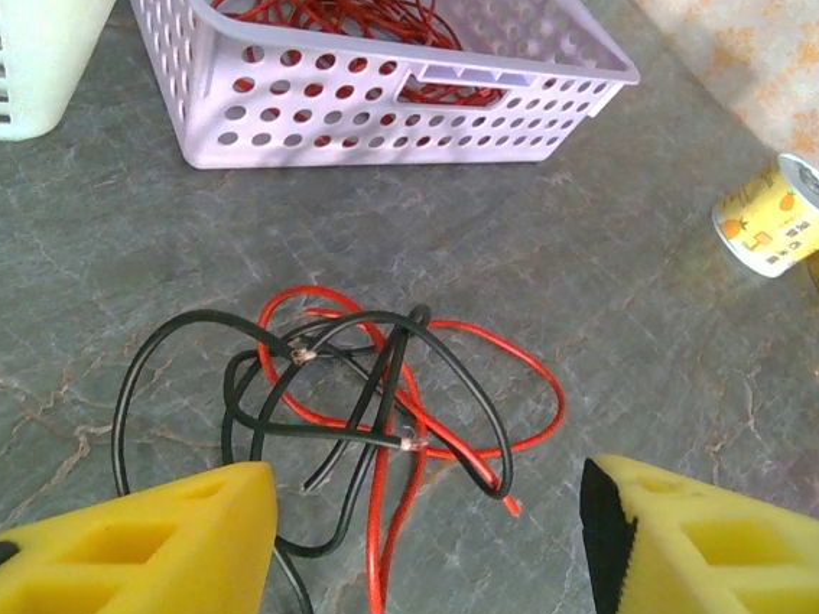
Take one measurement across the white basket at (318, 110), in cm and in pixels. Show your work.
True span ≈ 25.9 cm
Opposite edges: (153, 65), (633, 65)
Span in the image = 633 - 153 = 480 px
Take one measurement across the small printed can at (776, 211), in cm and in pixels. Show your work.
True span ≈ 6.7 cm
Opposite edges: (752, 180), (809, 253)
Span in the image = √((809 - 752)² + (253 - 180)²) = 93 px
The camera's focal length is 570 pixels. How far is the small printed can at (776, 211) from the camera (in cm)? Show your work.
Distance from the camera = focal length × true span / span in the image = 570 × 6.7 / 93 = 41.1 cm
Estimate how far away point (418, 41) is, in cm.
40.0
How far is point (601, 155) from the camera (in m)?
0.43
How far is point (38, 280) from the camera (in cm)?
19.5
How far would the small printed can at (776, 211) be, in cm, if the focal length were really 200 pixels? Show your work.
Distance from the camera = focal length × true span / span in the image = 200 × 6.7 / 93 = 14.4 cm
